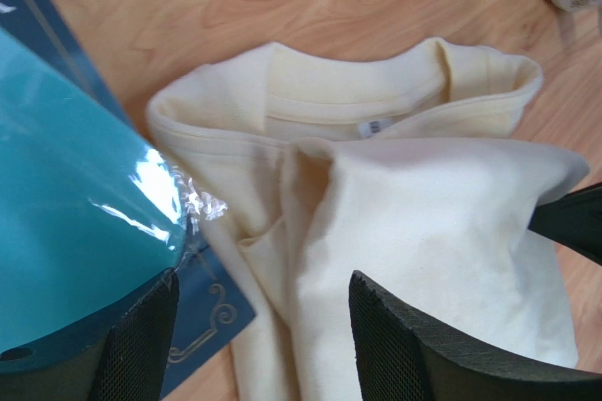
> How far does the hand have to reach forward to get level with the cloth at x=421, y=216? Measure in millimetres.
About 44 millimetres.
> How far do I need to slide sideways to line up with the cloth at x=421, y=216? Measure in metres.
0.073 metres right.
